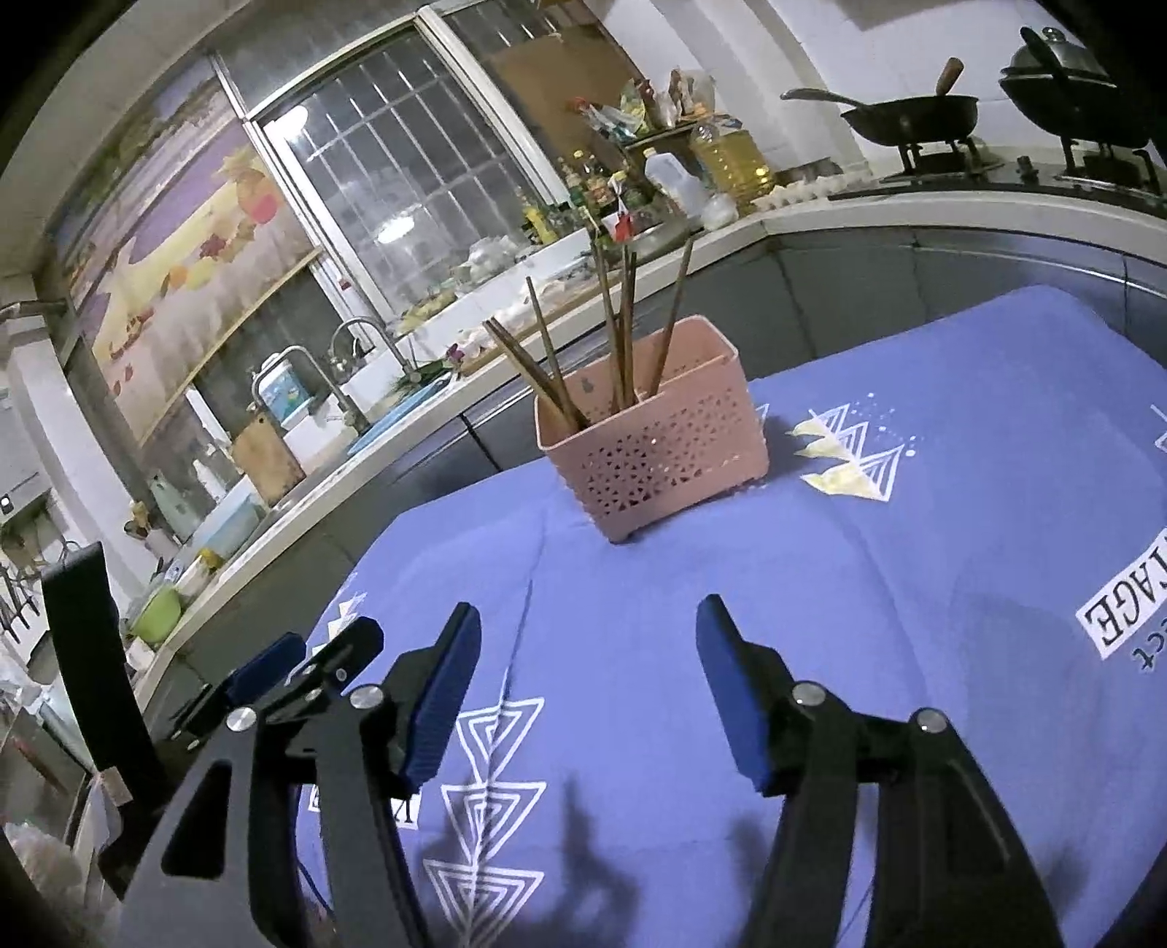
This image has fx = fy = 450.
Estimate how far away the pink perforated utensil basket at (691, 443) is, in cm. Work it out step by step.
True size ~ 15.2 cm
Edge pixels: (559, 471), (746, 387)
Size in the image = sqrt((746 - 559)**2 + (471 - 387)**2) = 205 px
Depth = focal length * true size / size in the image = 450 * 15.2 / 205 = 33.4 cm
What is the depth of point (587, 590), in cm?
34.8
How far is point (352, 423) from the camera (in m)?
1.070
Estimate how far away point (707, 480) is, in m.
0.345
